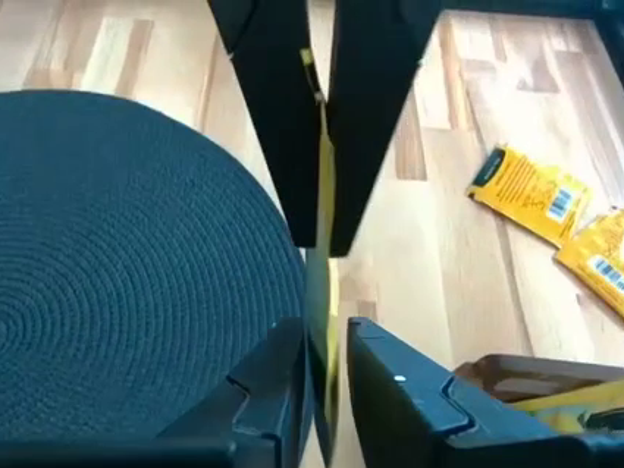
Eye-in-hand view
Robot, how far forward along the gripper's pointing direction is the yellow tea sachet at (527, 189) from your fingertips in meters? Roughly is fine.
Answer:
0.24
The barcode at (618, 279) sits on which side of the fingers, left or right?
Answer:
right
